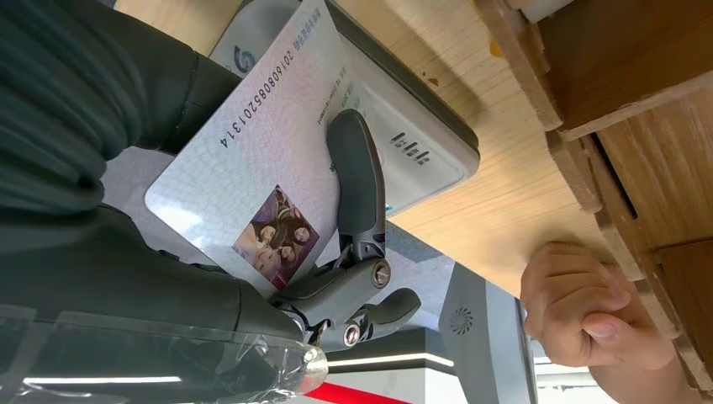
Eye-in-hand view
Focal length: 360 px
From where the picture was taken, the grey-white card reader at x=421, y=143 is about 16.5 cm away.
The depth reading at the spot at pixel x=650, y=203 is 13.3 cm.
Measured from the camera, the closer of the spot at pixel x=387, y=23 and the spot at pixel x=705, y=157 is the spot at pixel x=705, y=157.
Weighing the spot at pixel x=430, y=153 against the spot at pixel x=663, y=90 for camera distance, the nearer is the spot at pixel x=663, y=90.
